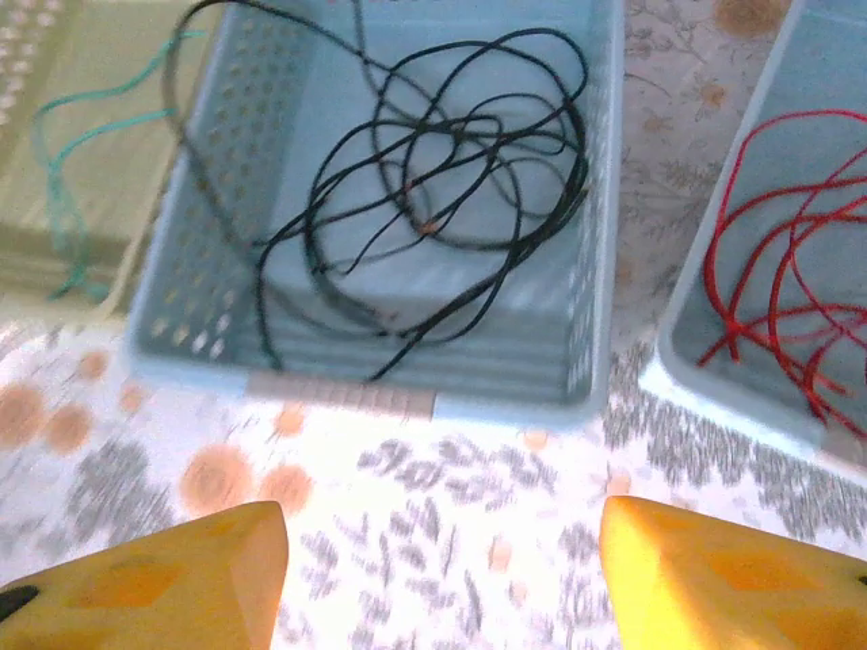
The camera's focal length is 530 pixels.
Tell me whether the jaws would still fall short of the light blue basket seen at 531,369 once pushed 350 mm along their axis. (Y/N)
N
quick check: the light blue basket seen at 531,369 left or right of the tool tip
right
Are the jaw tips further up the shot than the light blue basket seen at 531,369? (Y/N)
N
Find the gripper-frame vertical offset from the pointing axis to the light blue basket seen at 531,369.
down by 71 mm
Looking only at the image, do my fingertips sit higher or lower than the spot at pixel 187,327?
lower
